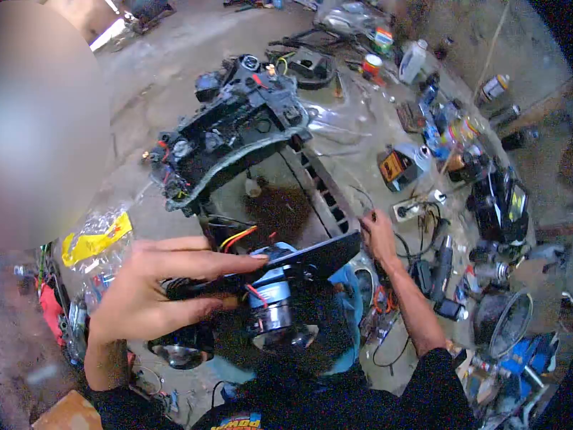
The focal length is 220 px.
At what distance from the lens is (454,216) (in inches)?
26.23

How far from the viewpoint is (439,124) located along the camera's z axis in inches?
25.38

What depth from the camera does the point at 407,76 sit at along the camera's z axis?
0.721 meters

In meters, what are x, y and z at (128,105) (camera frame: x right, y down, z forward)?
(-0.754, -0.537, 0.761)

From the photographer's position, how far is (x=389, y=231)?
0.566 meters

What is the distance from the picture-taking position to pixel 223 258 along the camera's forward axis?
15.7 centimetres

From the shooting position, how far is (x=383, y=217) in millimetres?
580

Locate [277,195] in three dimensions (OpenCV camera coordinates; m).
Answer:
(-0.016, -0.034, 0.384)

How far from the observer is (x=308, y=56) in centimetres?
65.1

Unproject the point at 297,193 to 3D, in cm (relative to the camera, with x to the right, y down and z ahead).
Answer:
(1.9, -3.8, 38.6)

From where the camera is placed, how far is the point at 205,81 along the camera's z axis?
718 mm

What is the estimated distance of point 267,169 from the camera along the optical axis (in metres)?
0.396
